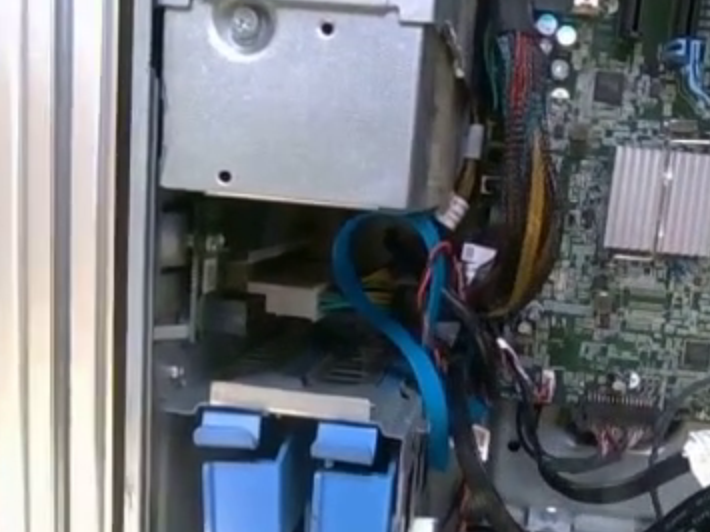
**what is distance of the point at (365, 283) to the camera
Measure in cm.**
28.4cm

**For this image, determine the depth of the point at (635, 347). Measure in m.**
0.324m

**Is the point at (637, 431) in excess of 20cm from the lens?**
Yes

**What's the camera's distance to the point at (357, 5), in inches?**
7.4in

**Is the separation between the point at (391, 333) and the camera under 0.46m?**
Yes

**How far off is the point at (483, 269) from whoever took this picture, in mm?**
277mm

